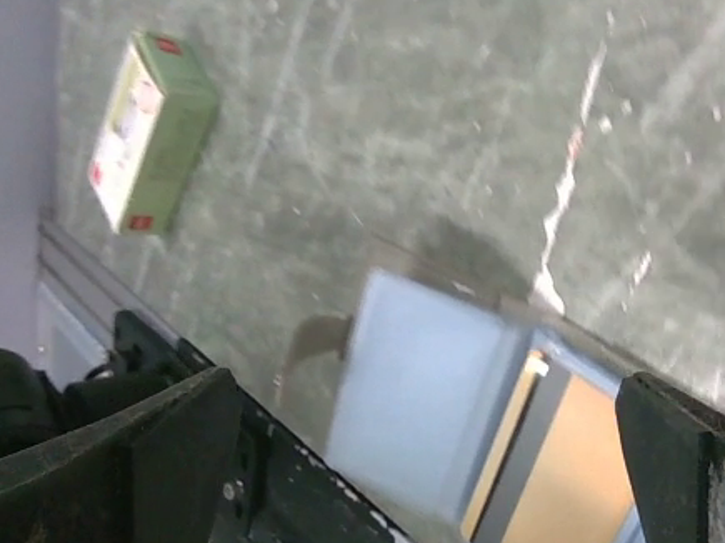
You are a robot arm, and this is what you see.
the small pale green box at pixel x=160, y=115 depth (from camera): 35.5 centimetres
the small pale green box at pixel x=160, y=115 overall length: 12.2 centimetres
